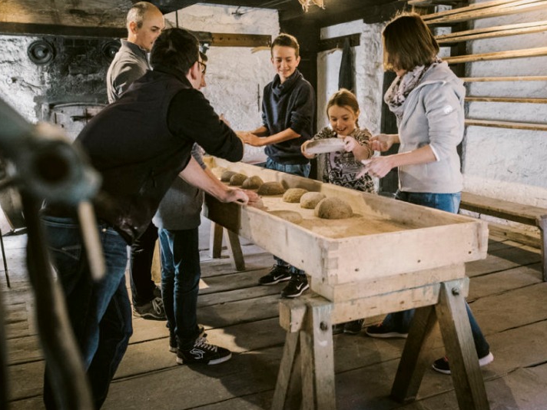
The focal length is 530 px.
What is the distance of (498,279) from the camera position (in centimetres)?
414

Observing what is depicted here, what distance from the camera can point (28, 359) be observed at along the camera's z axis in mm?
2992

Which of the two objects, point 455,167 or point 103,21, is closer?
point 455,167

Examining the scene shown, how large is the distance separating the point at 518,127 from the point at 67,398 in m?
4.87

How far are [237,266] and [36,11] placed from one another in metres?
3.90

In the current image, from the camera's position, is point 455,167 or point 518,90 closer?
point 455,167

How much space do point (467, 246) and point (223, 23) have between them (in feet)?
20.2

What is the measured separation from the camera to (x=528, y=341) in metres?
3.04

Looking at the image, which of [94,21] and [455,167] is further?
[94,21]

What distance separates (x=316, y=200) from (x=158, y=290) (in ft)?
5.22

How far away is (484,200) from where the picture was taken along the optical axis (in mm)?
4900

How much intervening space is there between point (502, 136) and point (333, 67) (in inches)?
132

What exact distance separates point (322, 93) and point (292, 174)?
501cm

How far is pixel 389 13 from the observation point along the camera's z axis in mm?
6583

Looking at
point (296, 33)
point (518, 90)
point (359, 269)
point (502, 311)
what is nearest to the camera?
point (359, 269)

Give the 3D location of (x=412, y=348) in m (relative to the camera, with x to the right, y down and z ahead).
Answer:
(0.62, 0.64, 2.35)

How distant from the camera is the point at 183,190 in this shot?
8.89ft

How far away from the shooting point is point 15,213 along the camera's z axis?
5.71m

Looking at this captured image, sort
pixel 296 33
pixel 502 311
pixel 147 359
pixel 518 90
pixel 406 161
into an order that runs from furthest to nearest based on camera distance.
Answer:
pixel 296 33 → pixel 518 90 → pixel 502 311 → pixel 147 359 → pixel 406 161

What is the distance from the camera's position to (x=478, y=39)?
5.29 meters

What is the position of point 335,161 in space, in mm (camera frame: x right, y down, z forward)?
(409, -286, 3462)

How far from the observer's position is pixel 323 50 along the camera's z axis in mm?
8226

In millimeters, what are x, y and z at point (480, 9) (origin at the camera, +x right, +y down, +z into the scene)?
(1938, -1830, 4835)
